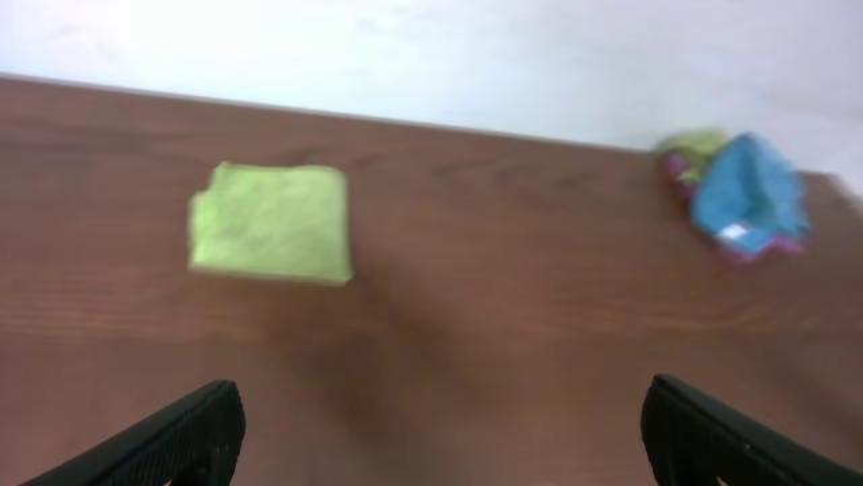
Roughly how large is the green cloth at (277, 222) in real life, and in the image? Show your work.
Actual size ≈ 15.0 cm
Endpoints: (191, 219), (345, 225)
Apparent size = √((345 − 191)² + (225 − 219)²) = 154 px
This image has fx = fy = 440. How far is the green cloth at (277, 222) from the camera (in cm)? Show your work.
Distance = focal length × actual size / apparent size = 440 × 15.0 / 154 = 42.9 cm
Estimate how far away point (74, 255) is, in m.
0.422
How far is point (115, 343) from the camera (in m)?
0.385
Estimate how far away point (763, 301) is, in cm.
63.1
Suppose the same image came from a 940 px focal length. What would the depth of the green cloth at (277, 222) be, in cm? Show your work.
Distance = focal length × actual size / apparent size = 940 × 15.0 / 154 = 91.6 cm
